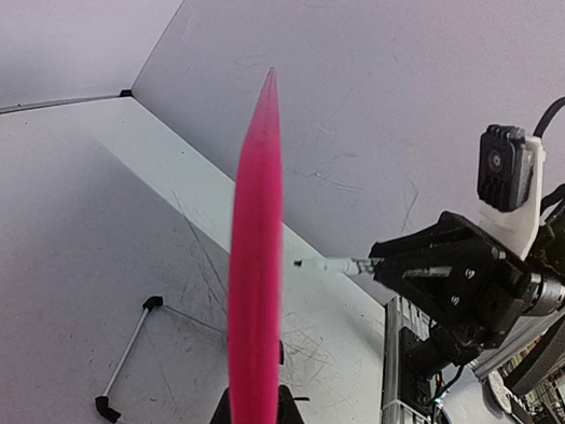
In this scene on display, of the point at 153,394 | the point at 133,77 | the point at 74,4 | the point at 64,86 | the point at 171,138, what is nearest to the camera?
the point at 153,394

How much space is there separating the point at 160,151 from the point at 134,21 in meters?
0.271

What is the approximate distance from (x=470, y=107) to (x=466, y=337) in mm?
507

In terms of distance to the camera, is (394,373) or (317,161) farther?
(317,161)

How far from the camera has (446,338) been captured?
1.708 ft

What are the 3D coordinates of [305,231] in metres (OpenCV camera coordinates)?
(0.047, 0.040, 0.750)

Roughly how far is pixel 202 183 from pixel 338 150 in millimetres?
261

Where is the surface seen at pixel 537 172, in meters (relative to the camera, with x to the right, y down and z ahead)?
(0.174, -0.027, 0.208)

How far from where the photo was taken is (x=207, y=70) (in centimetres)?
71.4

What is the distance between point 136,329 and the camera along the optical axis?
13.14 inches

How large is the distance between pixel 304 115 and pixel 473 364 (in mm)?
700

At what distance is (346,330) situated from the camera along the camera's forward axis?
1.903ft

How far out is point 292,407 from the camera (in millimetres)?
79

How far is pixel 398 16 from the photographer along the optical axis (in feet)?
1.917

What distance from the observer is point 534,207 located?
0.216 meters

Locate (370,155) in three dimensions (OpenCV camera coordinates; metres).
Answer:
(0.166, -0.105, 0.673)

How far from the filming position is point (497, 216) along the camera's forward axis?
23.1 centimetres

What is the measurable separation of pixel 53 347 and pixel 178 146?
1.611 ft

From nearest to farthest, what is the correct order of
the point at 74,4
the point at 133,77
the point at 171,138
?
the point at 74,4 → the point at 171,138 → the point at 133,77

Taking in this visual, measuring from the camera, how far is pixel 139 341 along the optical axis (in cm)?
32.6

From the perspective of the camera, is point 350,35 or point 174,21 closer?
point 350,35

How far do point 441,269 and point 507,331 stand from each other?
71 millimetres

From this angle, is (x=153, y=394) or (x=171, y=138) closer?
(x=153, y=394)
